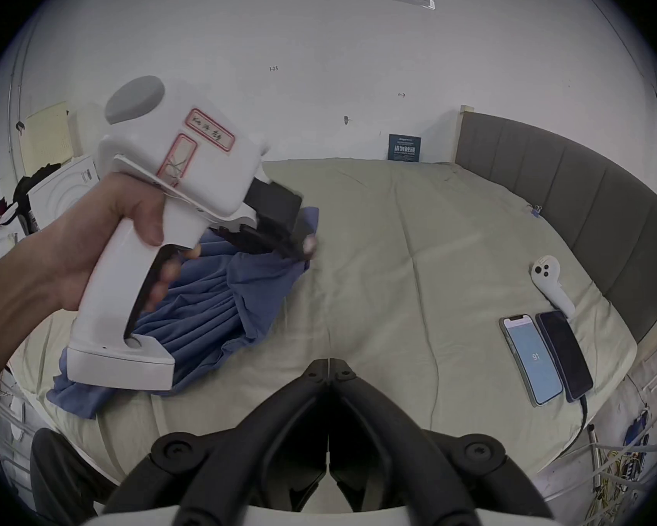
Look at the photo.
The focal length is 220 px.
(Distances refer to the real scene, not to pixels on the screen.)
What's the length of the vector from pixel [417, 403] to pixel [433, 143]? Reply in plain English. The distance separating pixel [417, 403] and pixel [433, 143] is roughly 123.8 centimetres.
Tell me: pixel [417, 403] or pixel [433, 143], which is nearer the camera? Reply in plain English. Between pixel [417, 403] and pixel [433, 143], the lens is nearest to pixel [417, 403].
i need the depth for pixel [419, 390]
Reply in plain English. The estimated depth of pixel [419, 390] from the camera is 20.0 centimetres.
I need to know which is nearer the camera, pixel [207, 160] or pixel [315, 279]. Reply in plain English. Between pixel [207, 160] and pixel [315, 279], the one closer to the camera is pixel [207, 160].
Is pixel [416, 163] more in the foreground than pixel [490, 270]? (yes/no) no
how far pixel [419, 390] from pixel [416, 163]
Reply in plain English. A straight line from pixel [419, 390] to pixel [416, 163] would be 100.3 centimetres long.
